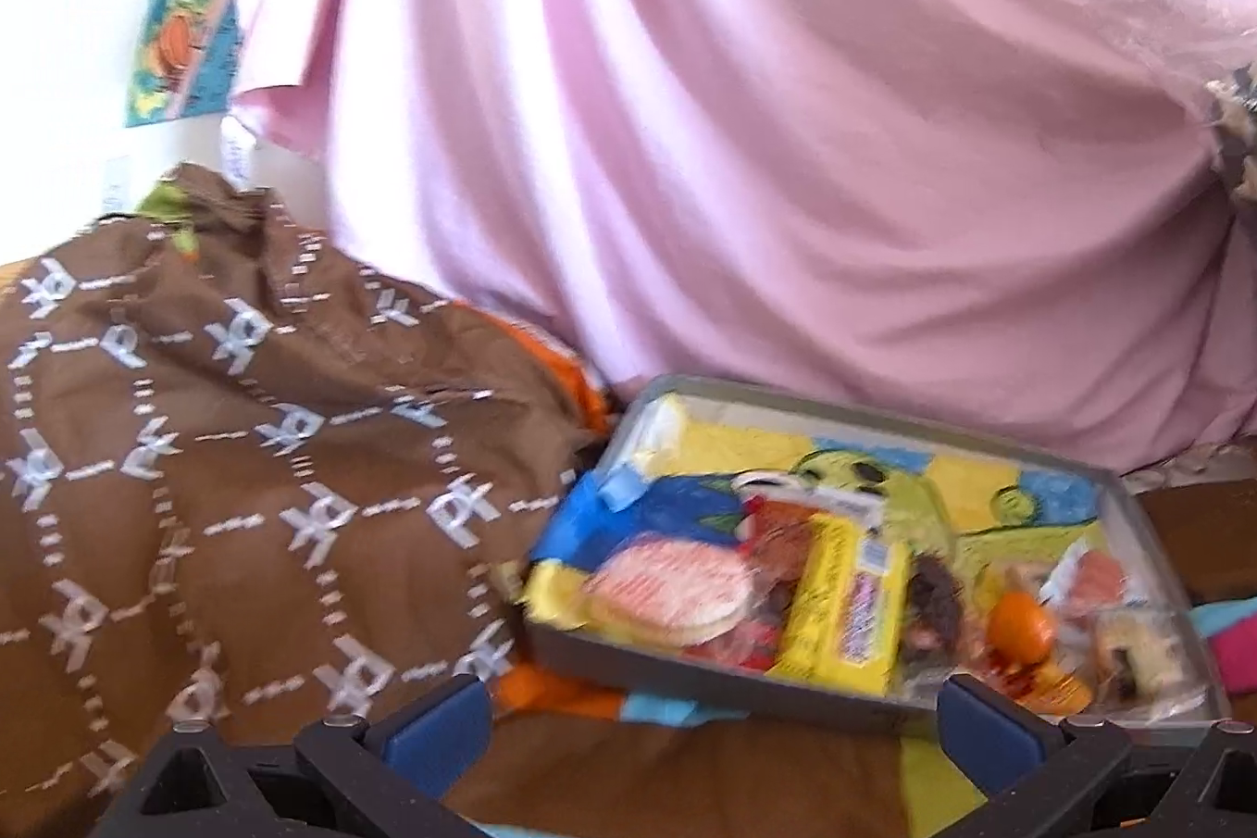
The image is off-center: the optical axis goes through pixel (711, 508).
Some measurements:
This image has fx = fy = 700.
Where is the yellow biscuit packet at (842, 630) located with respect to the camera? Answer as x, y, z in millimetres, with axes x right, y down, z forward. (58, 52, 310)
